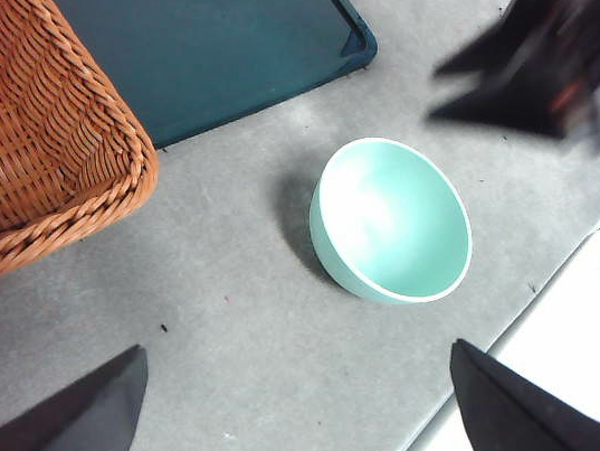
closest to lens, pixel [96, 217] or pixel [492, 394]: pixel [492, 394]
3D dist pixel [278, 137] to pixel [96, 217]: 18.1cm
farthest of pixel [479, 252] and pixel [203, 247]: pixel [479, 252]
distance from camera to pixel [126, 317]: 29.4cm
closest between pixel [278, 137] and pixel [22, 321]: pixel [22, 321]
